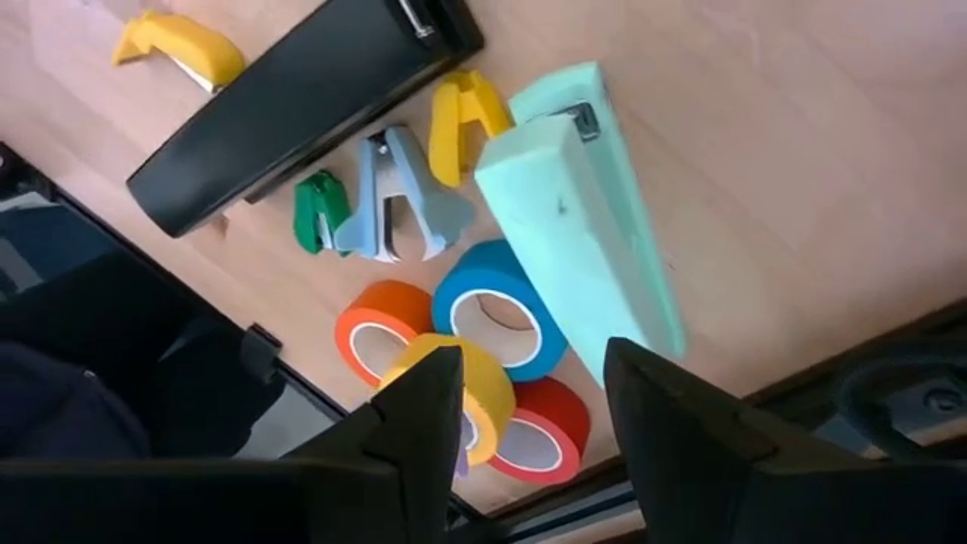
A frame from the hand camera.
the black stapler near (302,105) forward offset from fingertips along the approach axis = 71 millimetres
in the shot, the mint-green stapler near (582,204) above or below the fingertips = above
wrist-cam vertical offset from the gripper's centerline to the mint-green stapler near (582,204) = up: 27 millimetres
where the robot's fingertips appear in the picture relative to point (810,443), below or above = above
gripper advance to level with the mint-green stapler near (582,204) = 37 millimetres
